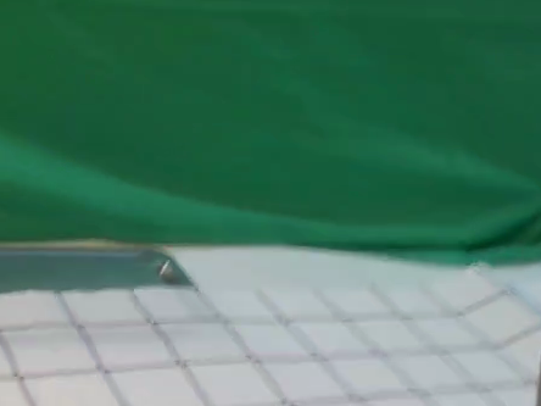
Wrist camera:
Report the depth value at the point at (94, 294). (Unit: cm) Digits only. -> 67.8
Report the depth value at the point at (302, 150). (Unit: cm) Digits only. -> 76.6
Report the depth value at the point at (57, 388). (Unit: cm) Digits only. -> 58.3
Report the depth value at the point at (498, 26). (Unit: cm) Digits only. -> 79.7
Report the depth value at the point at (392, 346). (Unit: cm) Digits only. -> 73.5
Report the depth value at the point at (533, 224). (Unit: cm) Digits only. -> 91.5
